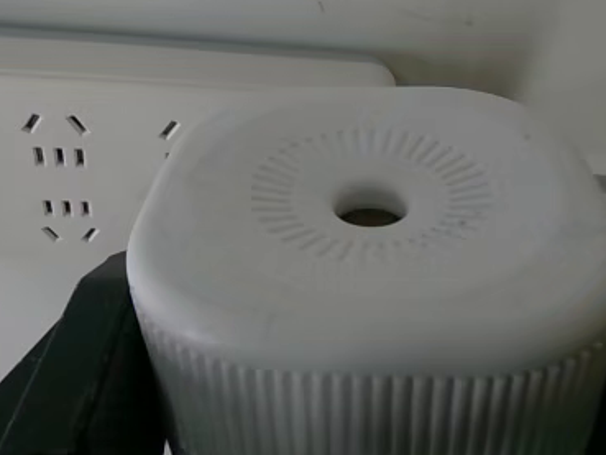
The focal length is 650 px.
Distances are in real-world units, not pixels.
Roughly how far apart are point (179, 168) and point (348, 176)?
22 millimetres

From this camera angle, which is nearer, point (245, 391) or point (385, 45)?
point (245, 391)

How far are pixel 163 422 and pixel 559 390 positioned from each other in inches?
1.78

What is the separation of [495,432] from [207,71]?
0.151 m

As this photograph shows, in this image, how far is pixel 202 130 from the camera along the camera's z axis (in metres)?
0.091

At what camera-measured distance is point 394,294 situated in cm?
6.5

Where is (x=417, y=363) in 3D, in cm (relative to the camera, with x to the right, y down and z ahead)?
(1.1, 1.3, 6.1)

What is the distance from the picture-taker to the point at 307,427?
6.5cm

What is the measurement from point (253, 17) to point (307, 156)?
5.06 inches

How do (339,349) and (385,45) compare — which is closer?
(339,349)

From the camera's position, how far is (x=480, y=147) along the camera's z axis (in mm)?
87

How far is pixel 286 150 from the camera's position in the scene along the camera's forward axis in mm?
88

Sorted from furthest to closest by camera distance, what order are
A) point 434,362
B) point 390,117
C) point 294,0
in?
1. point 294,0
2. point 390,117
3. point 434,362

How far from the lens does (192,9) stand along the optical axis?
0.196m

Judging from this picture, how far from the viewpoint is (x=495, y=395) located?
63 millimetres

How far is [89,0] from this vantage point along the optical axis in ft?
0.625

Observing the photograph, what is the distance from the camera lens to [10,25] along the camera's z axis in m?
0.196

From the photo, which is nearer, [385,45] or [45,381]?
[45,381]

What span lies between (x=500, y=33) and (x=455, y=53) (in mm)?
17

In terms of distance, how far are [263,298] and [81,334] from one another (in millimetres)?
21

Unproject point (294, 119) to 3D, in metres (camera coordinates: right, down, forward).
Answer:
(-0.001, -0.016, 0.093)

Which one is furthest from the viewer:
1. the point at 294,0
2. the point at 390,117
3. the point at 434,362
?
the point at 294,0

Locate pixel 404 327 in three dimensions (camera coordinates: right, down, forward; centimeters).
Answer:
(1.0, 1.0, 6.2)
